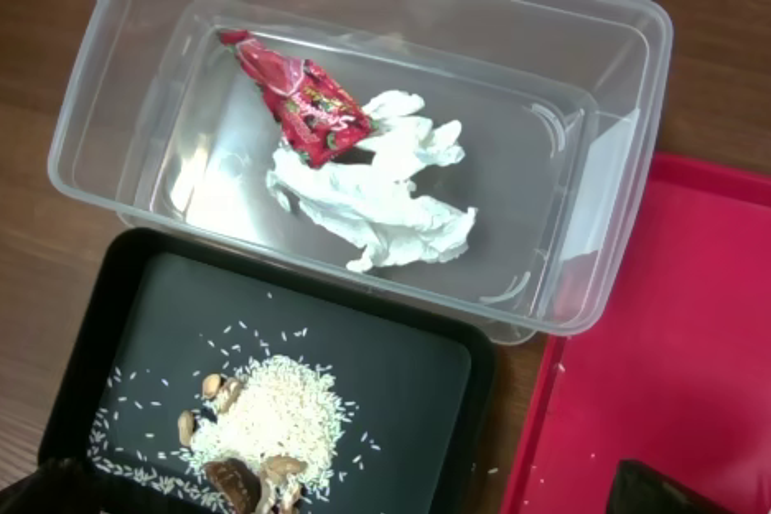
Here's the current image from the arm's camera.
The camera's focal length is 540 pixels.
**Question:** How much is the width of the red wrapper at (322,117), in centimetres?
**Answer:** 4.6 cm

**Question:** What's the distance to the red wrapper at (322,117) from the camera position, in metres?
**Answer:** 0.365 m

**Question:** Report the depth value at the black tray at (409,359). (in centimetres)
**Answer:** 37.2 cm

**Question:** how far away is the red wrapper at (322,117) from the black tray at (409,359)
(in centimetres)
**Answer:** 17.7 cm

